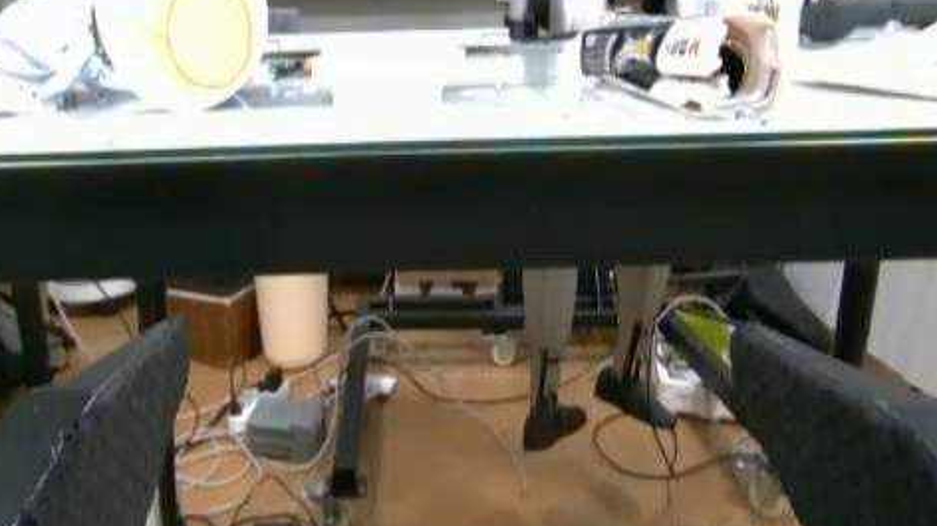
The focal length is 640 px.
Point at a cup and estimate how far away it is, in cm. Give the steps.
Location: (181, 0)
Edge pixels: (92, 0), (267, 0)
Apparent size = 267 - 92 = 175 px
Physical size ~ 9.3 cm
Distance = focal length * physical size / apparent size = 640 * 9.3 / 175 = 34.0 cm
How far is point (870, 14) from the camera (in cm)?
78.7
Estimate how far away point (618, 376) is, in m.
1.43
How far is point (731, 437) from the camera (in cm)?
170.5
